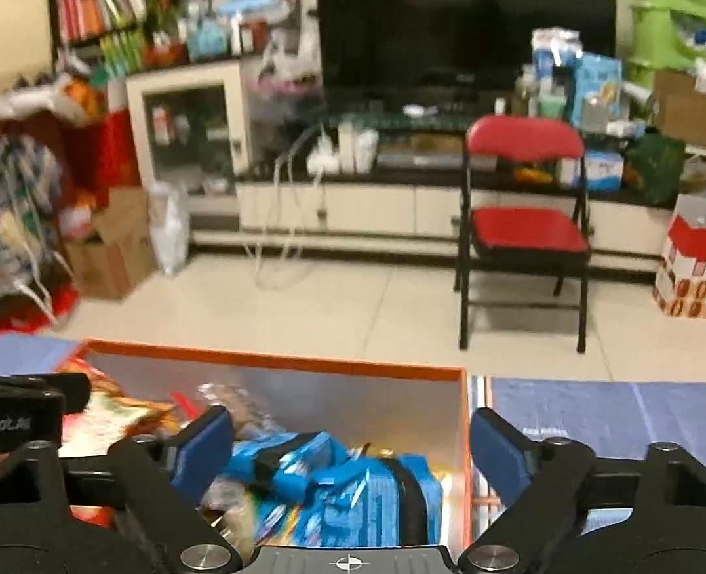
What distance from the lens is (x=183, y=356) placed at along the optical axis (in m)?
0.332

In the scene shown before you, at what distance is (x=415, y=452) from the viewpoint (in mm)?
323

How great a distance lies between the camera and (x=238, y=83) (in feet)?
4.882

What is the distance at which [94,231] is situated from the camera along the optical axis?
4.747 ft

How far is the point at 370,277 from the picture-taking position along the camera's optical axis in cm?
150.9

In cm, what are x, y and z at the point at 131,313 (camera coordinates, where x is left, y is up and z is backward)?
(68.1, -7.7, -139.7)

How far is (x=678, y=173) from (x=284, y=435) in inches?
53.61

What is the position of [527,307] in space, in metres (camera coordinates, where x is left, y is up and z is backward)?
(-0.464, -0.052, -1.248)

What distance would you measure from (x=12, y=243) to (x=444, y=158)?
1.330m

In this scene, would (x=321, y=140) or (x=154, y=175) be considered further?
(x=154, y=175)

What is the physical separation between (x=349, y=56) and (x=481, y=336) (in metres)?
1.062

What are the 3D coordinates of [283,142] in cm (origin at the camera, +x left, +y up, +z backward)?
(23.7, 49.5, -161.2)

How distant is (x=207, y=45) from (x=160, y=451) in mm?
1669

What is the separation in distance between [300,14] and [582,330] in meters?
1.612

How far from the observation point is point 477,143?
116.3 centimetres

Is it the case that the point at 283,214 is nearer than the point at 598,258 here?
No

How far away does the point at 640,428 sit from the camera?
365mm

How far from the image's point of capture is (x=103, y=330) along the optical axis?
4.303 ft

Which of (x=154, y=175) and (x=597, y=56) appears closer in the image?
(x=597, y=56)

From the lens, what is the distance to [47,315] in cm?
127.6

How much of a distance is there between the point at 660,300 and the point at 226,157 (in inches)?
59.97
